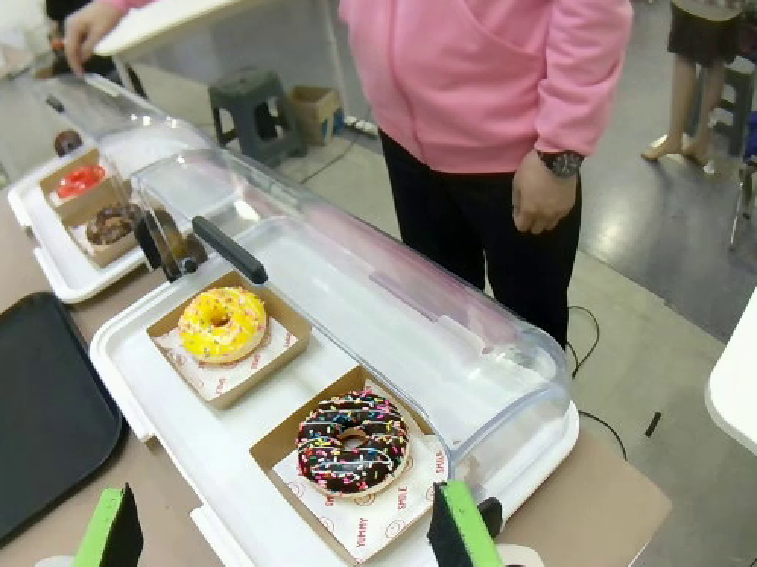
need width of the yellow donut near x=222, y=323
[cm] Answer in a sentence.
The real-world width of the yellow donut near x=222, y=323 is close to 9.5 cm.

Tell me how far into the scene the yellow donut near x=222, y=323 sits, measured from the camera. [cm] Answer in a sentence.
From the viewpoint of this photo, the yellow donut near x=222, y=323 is 58.1 cm away.

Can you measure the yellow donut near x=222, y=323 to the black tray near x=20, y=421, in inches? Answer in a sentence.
The yellow donut near x=222, y=323 and the black tray near x=20, y=421 are 10.8 in apart.

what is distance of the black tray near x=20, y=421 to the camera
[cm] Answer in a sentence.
Seen from the camera, the black tray near x=20, y=421 lies at a depth of 57.7 cm.

